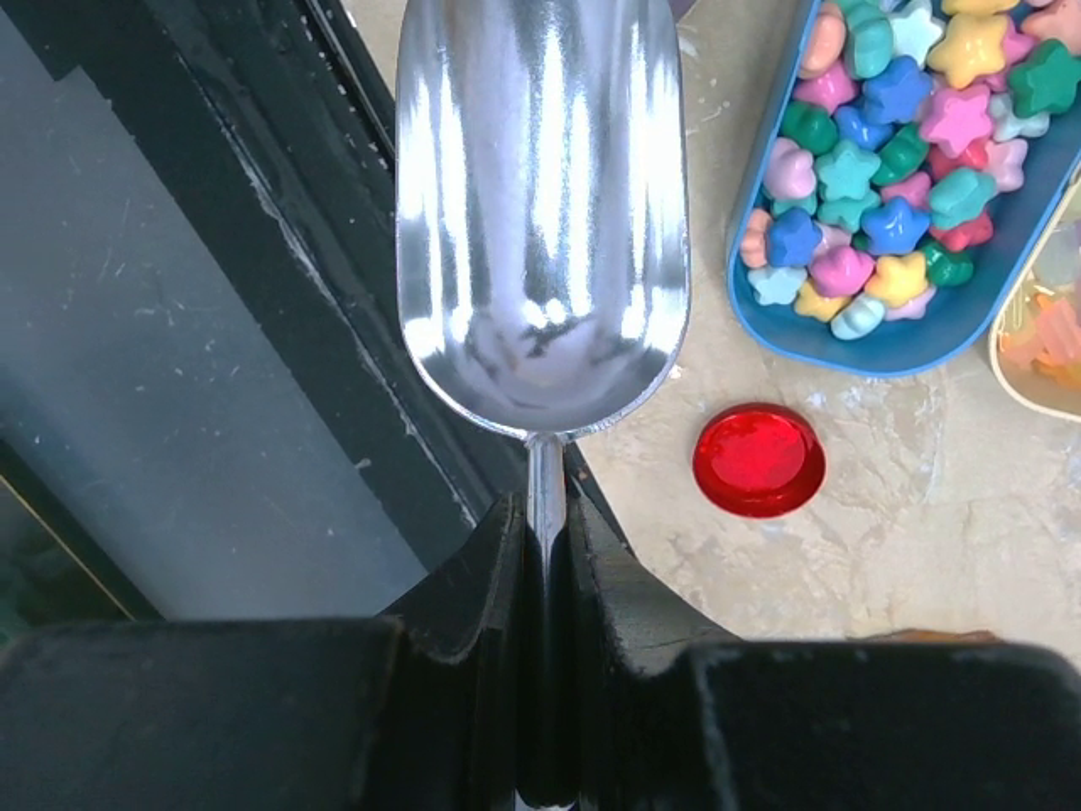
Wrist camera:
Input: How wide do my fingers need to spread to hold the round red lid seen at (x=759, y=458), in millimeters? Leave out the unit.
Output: 65
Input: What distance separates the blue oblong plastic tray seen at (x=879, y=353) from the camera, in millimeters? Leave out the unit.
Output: 278
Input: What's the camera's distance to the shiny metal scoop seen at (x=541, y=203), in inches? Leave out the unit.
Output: 4.9
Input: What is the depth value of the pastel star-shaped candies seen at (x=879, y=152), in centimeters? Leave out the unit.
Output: 24.6
